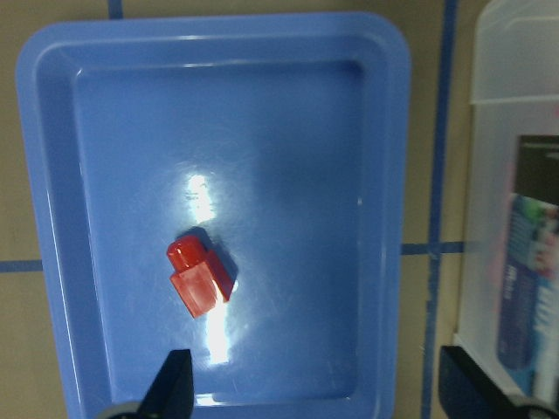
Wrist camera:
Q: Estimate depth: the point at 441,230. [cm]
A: 34.1 cm.
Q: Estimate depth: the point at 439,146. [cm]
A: 32.5 cm.
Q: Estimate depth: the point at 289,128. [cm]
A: 31.1 cm.
